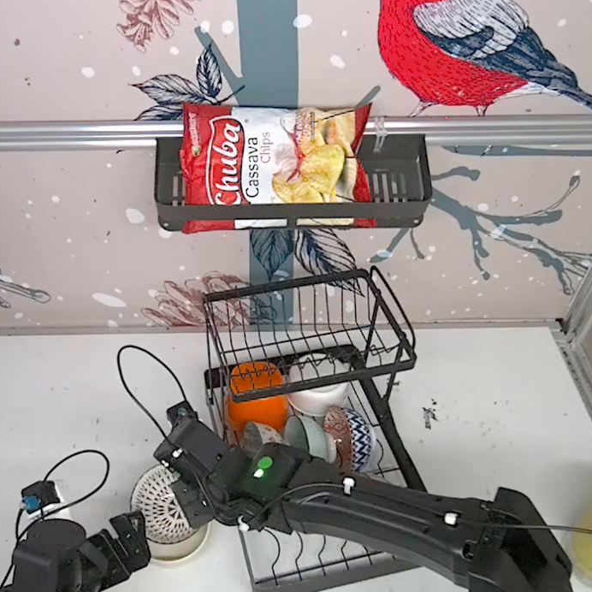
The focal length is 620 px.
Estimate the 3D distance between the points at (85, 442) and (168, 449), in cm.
46.6
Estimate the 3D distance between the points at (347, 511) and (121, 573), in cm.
29.9
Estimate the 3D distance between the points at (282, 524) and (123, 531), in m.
0.22
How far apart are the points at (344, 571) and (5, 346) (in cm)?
78.2
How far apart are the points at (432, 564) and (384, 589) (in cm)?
40.1
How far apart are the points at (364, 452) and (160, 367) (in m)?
0.38
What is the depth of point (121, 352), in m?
0.65
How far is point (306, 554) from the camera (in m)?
0.91
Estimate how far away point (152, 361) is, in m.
0.69
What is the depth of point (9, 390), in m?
1.15
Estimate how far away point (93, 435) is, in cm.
107.9
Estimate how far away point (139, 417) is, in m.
0.62
